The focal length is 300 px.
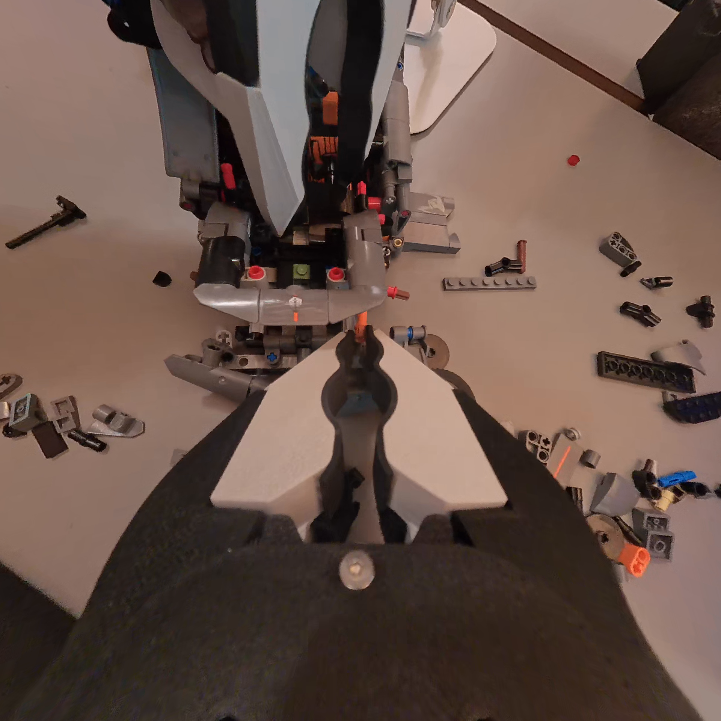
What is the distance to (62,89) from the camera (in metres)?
0.199

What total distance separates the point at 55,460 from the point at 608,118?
17.95 inches

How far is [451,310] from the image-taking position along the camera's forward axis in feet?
0.634

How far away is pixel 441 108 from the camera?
234 millimetres

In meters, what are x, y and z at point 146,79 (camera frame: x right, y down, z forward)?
(-0.149, -0.195, 0.210)

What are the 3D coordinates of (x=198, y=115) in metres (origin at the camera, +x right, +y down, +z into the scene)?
(-0.072, -0.108, 0.134)

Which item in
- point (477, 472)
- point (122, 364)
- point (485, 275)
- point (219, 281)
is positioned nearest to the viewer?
point (477, 472)

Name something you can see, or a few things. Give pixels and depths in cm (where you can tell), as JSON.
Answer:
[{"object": "orange pin", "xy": [361, 320]}, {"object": "grey car model", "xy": [288, 300], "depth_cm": 10.9}, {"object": "counter", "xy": [507, 195], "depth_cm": 22.4}]

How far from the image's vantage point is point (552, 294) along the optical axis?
0.206 m

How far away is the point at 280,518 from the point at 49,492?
15.5 centimetres

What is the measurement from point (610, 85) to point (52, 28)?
44.4cm

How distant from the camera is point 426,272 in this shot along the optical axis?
199 mm

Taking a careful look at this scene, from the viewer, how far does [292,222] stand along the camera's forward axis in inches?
5.94

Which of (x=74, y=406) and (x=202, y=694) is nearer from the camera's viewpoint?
(x=202, y=694)

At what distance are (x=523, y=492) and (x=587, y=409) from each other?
16.0cm

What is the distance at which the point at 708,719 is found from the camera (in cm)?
15.0

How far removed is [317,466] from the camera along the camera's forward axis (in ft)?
0.231

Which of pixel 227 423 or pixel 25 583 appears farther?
pixel 25 583
